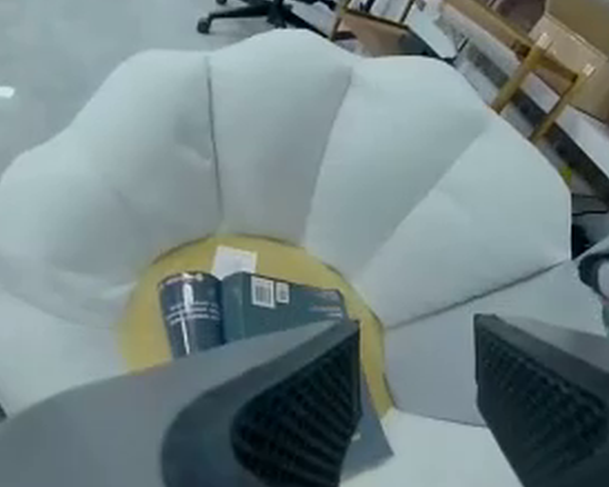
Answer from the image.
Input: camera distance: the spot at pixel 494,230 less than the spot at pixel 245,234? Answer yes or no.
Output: yes
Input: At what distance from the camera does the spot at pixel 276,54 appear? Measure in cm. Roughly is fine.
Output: approx. 50 centimeters
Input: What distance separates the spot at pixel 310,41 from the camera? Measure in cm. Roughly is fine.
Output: approx. 50 centimeters
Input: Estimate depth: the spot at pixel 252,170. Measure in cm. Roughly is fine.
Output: approx. 55 centimeters
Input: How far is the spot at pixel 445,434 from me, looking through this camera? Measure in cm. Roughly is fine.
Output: approx. 47 centimeters
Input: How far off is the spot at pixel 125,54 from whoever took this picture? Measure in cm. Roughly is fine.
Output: approx. 116 centimeters
